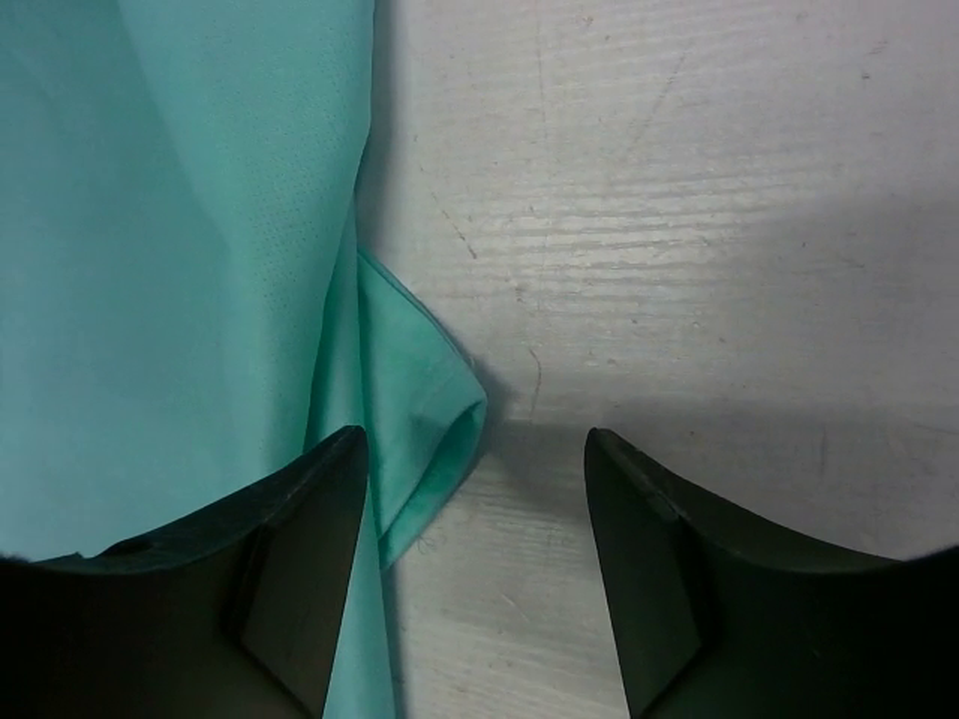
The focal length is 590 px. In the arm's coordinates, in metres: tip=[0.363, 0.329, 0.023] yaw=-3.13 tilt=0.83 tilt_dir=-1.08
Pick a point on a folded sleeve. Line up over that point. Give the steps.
Folded sleeve: pixel (427, 397)
Where the gripper would land: (483, 421)
Offset right in the picture ≈ -0.017 m
Offset up in the picture ≈ 0.005 m
Picture right, in the arm's axes = (cos(yaw), sin(yaw)) = (cos(-3.13), sin(-3.13)) = (-1.000, -0.012)
Picture up, in the arm's axes = (-sin(yaw), cos(yaw)) = (0.012, -1.000)
Move = offset right × picture right + offset up × picture up = -0.017 × (-1.000, -0.012) + 0.005 × (0.012, -1.000) = (0.017, -0.005) m
New position = tip + move = (0.363, 0.329) + (0.017, -0.005) = (0.380, 0.324) m
Distance to move = √(0.017² + (-0.005)²) = 0.018 m
Lined up before the move (within 0.02 m)? 0.018 < 0.02, so yes
